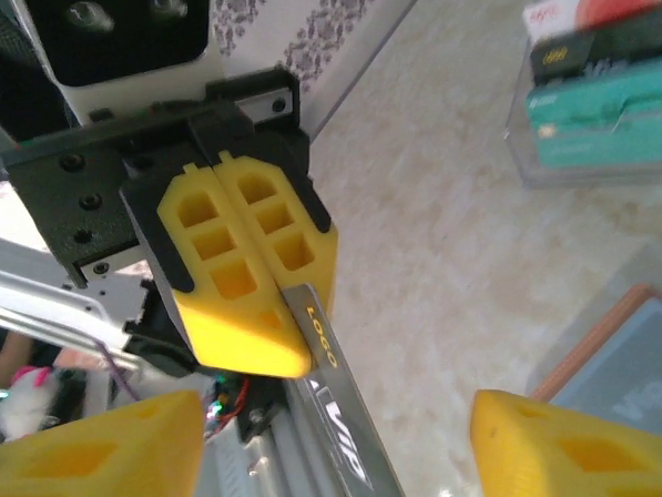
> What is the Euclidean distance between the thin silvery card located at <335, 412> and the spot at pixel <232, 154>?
It comes to 8.1 cm.
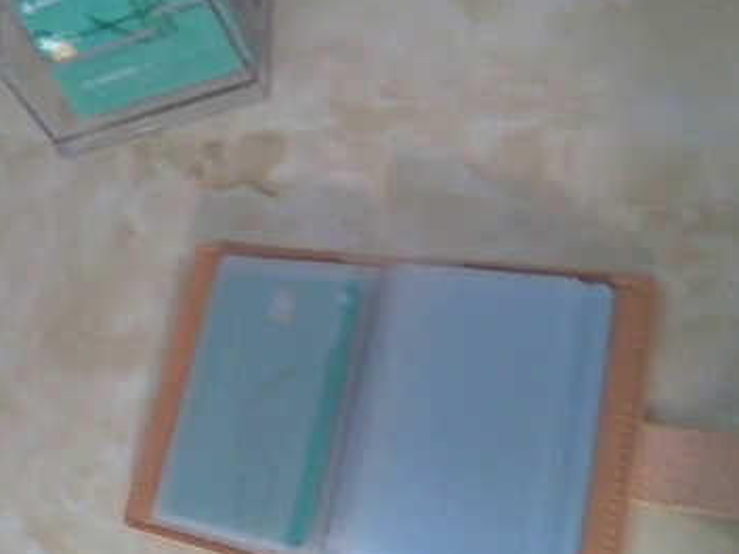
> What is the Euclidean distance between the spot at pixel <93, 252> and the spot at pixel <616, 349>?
It comes to 20.8 cm.
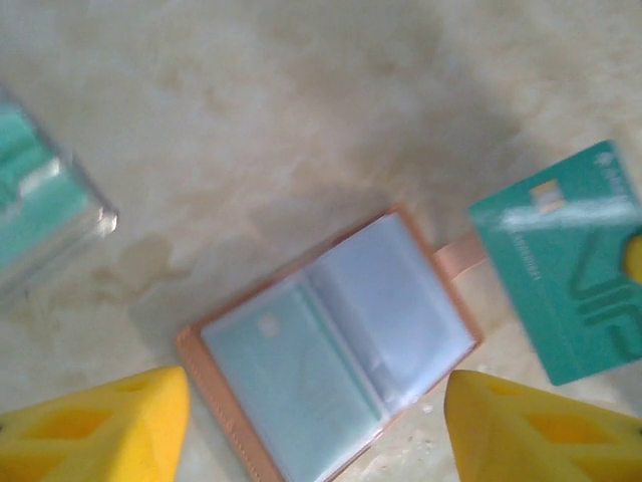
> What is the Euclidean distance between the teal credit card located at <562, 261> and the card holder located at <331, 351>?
It comes to 11.6 cm.
